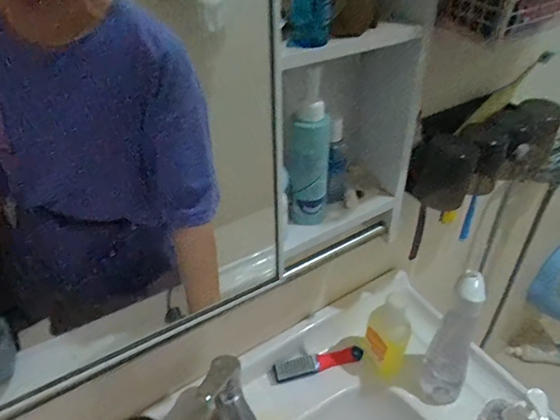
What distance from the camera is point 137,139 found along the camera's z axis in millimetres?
735

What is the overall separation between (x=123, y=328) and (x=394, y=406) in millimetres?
459

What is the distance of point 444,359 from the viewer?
678 millimetres

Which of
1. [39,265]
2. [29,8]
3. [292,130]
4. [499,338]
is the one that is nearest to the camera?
[292,130]

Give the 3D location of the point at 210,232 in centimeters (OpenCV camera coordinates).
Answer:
(-11.6, 3.8, 73.2)

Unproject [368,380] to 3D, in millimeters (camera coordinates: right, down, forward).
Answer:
(144, 278, 713)

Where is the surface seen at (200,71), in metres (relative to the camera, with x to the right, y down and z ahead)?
(-0.281, -0.489, 1.543)

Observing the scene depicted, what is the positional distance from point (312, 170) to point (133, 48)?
15.37 inches

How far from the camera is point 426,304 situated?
794 mm

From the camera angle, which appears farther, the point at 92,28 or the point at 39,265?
the point at 39,265

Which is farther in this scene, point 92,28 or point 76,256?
point 76,256

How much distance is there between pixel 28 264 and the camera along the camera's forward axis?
0.80 m

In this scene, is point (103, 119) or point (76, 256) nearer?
point (103, 119)

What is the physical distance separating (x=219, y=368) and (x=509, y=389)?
1.497 feet

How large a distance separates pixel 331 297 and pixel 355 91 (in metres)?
0.38

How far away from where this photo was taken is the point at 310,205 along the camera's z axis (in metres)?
0.50

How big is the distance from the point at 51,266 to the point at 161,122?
347 millimetres

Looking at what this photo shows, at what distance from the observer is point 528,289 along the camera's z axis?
137.9 centimetres

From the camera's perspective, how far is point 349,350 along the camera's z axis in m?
0.74

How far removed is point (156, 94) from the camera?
700 mm

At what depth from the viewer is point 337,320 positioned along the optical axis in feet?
2.47

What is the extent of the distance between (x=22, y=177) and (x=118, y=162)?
0.17 meters

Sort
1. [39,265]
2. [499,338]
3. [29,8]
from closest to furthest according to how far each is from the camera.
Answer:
[29,8] → [39,265] → [499,338]
